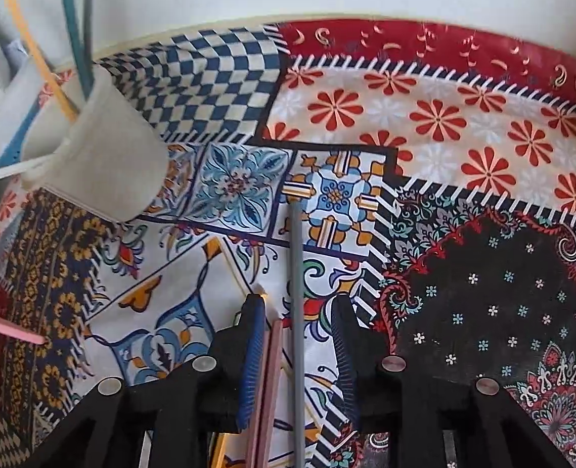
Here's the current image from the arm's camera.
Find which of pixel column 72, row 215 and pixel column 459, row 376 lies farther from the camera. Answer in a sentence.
Pixel column 72, row 215 is the more distant one.
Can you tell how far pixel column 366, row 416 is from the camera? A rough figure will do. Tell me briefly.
About 0.06 m.
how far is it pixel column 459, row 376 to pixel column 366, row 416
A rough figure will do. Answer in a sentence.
The distance is about 0.11 m.
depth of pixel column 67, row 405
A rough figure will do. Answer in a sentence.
I'd say 0.19 m.
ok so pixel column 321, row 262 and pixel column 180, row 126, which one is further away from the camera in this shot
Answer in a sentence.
It's pixel column 180, row 126.
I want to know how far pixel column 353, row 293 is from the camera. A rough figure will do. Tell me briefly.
Maybe 0.17 m.
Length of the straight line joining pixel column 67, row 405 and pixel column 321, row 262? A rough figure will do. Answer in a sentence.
That's roughly 0.25 m.
